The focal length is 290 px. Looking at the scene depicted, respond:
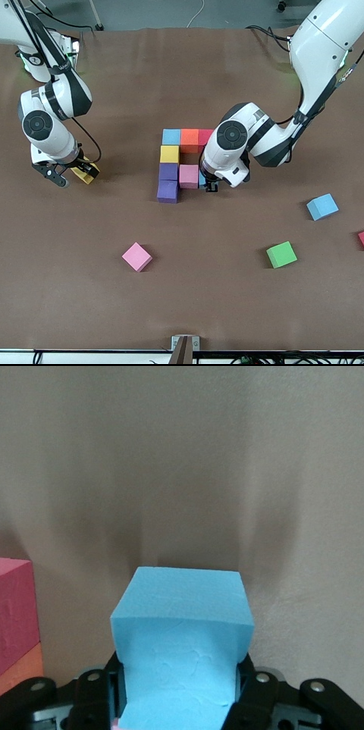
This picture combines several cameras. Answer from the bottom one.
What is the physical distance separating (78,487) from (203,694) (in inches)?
5.23

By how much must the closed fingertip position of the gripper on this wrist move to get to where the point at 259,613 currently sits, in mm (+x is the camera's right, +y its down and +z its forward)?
(47, -24, 14)

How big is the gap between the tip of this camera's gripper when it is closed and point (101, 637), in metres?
0.067

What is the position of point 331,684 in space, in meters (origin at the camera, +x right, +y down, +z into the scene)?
(0.055, 0.050, 0.104)

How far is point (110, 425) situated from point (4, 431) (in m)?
0.064

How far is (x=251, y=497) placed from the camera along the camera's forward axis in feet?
0.531

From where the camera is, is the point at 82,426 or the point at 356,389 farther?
the point at 82,426

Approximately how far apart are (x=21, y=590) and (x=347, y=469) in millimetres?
204

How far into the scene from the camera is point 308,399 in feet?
0.476

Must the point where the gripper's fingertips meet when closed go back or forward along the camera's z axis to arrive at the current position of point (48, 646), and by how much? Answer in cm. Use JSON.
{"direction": "forward", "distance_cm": 4.8}

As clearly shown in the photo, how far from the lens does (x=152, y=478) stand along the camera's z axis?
6.66 inches

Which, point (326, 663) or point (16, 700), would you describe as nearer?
point (16, 700)

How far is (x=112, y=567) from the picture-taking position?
18.8cm

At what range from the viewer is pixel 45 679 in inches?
4.57

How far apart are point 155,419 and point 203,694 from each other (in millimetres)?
140

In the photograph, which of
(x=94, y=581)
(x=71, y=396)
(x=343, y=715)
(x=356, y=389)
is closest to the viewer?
(x=343, y=715)

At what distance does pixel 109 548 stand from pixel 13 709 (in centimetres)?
10.2

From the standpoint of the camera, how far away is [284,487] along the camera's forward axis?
0.158 metres

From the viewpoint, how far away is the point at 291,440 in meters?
0.151

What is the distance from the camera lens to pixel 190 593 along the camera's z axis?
14.1cm

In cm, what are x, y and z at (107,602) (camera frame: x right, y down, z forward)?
(-4.8, 3.5, 19.5)

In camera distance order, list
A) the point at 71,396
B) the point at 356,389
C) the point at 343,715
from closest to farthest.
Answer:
the point at 343,715 < the point at 356,389 < the point at 71,396

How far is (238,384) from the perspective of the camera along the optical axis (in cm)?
14.9

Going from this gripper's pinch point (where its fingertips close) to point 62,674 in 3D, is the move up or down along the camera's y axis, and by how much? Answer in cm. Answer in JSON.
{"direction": "down", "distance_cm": 2.8}

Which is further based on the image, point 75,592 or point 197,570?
point 75,592

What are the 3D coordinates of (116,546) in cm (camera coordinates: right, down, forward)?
(-4.0, -0.1, 18.4)

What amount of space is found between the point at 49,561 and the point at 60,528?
24 millimetres
